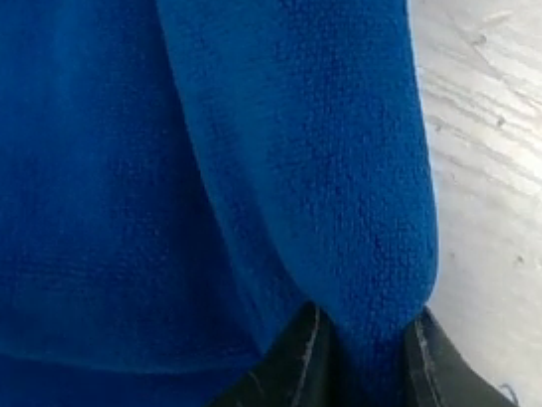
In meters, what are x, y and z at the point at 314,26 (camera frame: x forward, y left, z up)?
(0.143, -0.008, 0.032)

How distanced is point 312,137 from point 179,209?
4.2cm

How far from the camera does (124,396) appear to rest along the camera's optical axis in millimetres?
175

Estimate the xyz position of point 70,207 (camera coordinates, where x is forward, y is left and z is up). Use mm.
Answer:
(174, 42, -1)

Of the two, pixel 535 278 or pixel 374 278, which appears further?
pixel 535 278

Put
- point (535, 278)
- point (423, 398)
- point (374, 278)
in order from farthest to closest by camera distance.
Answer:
point (535, 278)
point (374, 278)
point (423, 398)

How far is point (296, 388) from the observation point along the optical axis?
0.100 meters

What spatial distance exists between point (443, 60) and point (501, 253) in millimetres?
45

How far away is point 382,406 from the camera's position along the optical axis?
134mm

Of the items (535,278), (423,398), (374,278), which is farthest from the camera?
(535,278)

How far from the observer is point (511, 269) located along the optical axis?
0.171 m

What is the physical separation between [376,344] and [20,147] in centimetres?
9.4

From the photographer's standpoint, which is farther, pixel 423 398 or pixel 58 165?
pixel 58 165

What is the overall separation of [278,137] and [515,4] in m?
0.069

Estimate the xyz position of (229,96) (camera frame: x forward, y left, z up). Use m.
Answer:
(0.152, 0.008, 0.020)

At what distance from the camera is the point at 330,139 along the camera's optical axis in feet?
0.456

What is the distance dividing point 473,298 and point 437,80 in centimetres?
5.0

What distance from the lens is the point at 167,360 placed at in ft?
0.557

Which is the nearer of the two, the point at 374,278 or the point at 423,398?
the point at 423,398

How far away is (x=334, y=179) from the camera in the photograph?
137 millimetres

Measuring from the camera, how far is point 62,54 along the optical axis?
0.591 ft

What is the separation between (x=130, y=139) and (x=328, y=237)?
0.190 feet

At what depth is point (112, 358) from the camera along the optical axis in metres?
0.171
